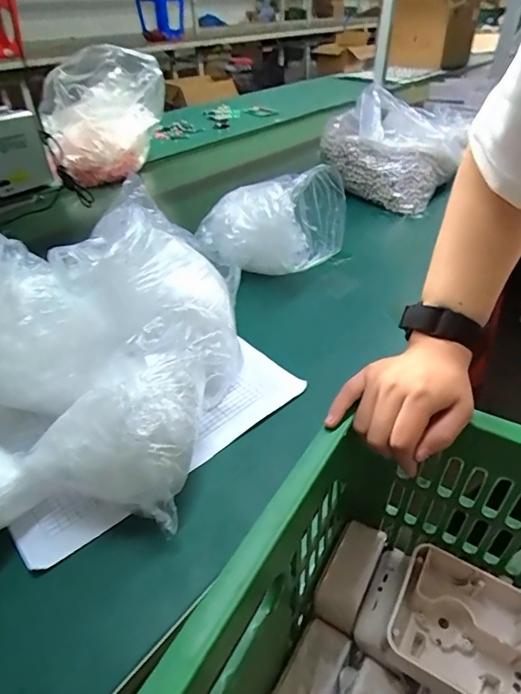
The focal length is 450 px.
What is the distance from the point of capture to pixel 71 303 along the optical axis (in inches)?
15.56

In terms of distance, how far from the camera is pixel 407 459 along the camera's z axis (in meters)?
0.325

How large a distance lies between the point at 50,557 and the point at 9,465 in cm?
7.5

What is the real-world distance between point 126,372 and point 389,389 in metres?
0.205

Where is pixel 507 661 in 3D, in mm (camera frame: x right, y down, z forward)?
(205, 262, 374)

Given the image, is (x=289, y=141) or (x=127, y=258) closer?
(x=127, y=258)

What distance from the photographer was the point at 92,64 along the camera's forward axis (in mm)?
1020

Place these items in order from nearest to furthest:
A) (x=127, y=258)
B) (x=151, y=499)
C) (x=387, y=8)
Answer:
(x=151, y=499) < (x=127, y=258) < (x=387, y=8)

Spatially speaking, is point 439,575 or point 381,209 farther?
point 381,209

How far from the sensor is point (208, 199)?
3.465 feet

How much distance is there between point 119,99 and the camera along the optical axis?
971 mm

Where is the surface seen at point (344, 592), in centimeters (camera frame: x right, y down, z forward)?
(8.4, 24.5, 44.8)

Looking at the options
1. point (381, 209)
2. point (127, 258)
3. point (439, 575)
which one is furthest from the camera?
point (381, 209)

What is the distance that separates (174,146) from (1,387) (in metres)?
0.975

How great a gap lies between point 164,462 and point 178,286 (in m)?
0.171

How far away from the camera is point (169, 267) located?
0.426 meters

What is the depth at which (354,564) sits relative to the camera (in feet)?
1.505

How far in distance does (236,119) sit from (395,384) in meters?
1.348

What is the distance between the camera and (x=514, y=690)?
365 mm

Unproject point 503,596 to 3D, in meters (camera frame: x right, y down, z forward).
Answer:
(0.221, 0.227, 0.409)

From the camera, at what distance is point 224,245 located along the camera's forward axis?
64.5 centimetres

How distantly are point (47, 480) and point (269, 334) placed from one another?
39.5 cm
